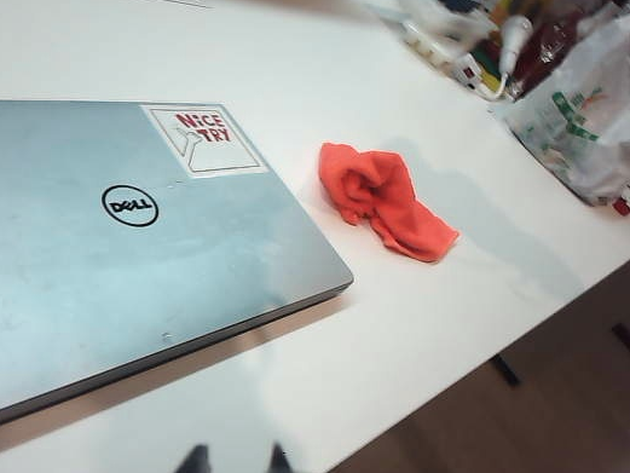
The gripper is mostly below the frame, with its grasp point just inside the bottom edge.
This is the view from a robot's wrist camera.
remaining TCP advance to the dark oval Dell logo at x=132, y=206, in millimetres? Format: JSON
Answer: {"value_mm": 299}
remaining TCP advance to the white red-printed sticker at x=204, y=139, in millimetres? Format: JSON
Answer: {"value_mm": 420}
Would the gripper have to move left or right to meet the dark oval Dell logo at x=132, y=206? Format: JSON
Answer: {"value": "left"}
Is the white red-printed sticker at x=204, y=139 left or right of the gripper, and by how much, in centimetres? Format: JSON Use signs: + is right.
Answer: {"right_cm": -7.5}
